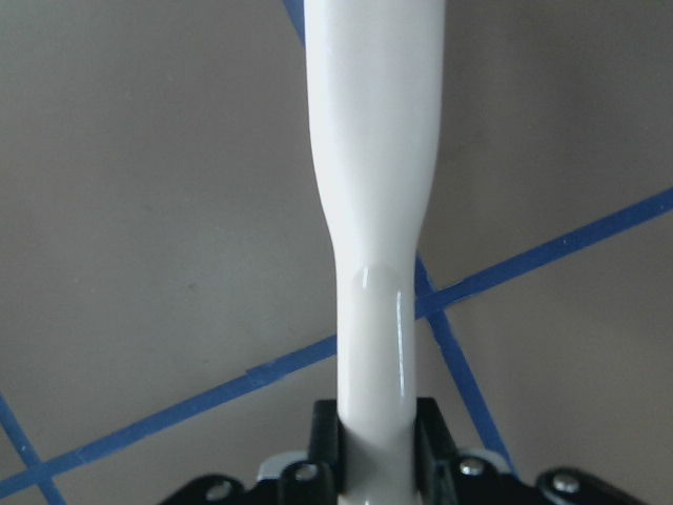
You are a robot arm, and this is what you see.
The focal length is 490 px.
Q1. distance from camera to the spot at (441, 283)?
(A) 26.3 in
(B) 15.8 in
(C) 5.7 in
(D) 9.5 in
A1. (D)

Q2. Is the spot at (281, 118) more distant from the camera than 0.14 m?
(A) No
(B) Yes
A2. (B)

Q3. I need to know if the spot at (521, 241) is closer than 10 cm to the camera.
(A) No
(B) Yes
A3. (A)

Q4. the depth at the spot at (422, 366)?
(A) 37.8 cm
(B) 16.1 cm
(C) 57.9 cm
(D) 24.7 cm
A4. (D)

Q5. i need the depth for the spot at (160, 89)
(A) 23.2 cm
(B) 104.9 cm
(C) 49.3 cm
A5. (A)

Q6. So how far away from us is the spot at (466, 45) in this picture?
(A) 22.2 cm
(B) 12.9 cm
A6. (A)

